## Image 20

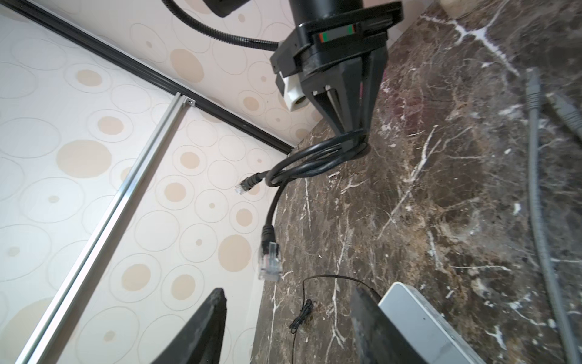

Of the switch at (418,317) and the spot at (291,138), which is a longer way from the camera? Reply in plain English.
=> Of the two, the switch at (418,317) and the spot at (291,138), the farther is the spot at (291,138).
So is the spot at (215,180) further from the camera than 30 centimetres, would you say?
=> Yep.
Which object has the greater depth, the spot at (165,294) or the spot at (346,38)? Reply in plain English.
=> Comparing the spot at (346,38) and the spot at (165,294), the more distant object is the spot at (165,294).
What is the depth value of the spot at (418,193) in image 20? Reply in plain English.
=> The spot at (418,193) in image 20 has a depth from the camera of 27.4 centimetres.
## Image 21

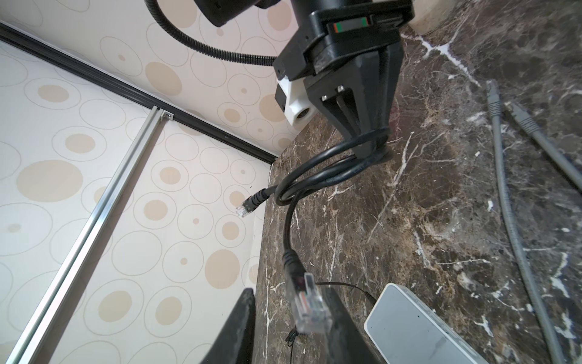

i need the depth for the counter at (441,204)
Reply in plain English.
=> From the look of it, the counter at (441,204) is 24.4 centimetres from the camera.
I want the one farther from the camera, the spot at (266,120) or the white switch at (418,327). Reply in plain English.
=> Of the spot at (266,120) and the white switch at (418,327), the more distant from the viewpoint is the spot at (266,120).
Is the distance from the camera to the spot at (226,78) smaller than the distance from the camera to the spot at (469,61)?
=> Nope.
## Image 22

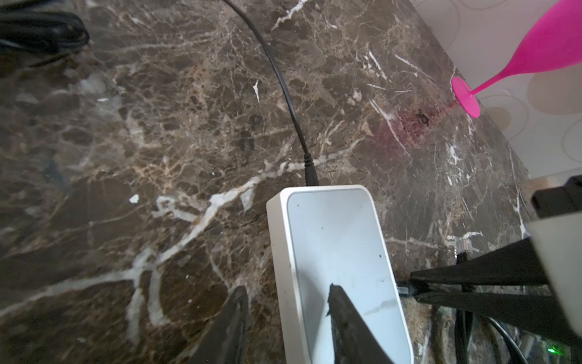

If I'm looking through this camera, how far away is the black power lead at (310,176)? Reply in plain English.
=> In this image, the depth of the black power lead at (310,176) is roughly 14.1 centimetres.
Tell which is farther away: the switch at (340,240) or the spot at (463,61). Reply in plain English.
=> From the camera's viewpoint, the farther of the switch at (340,240) and the spot at (463,61) is the spot at (463,61).
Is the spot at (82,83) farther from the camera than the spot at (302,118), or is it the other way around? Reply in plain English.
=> As for the spot at (82,83) and the spot at (302,118), the farther away is the spot at (302,118).
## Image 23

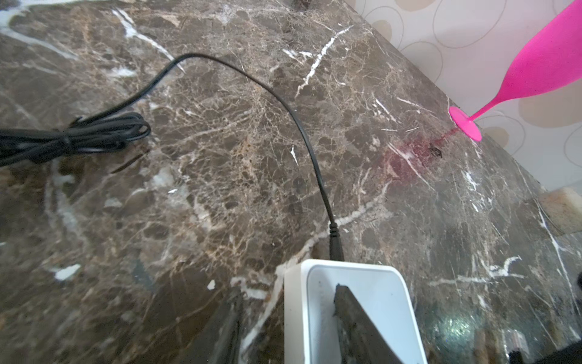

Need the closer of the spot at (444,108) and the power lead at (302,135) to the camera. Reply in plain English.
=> In the depth comparison of the spot at (444,108) and the power lead at (302,135), the closer one is the power lead at (302,135).
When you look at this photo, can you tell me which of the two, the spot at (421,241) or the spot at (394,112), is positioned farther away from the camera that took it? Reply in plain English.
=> From the camera's viewpoint, the farther of the spot at (421,241) and the spot at (394,112) is the spot at (394,112).
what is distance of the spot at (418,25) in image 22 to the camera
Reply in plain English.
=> The distance between the lens and the spot at (418,25) in image 22 is 34.5 centimetres.
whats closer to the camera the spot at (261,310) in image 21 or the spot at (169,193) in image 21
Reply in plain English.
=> Looking at the spot at (261,310) in image 21 and the spot at (169,193) in image 21, what sits nearer the lens is the spot at (261,310) in image 21.
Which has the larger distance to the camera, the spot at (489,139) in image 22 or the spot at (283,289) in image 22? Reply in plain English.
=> Looking at the spot at (489,139) in image 22 and the spot at (283,289) in image 22, the one further back is the spot at (489,139) in image 22.
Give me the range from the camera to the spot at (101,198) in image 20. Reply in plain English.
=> The picture puts the spot at (101,198) in image 20 at a depth of 52.1 centimetres.
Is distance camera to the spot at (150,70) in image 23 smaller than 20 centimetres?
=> Yep.
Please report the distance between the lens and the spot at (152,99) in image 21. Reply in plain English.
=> The spot at (152,99) in image 21 is at a depth of 68.2 centimetres.
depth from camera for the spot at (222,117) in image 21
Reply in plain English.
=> The camera is separated from the spot at (222,117) in image 21 by 74.3 centimetres.
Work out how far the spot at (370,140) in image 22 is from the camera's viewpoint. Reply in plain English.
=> Measured from the camera, the spot at (370,140) in image 22 is 19.3 centimetres away.
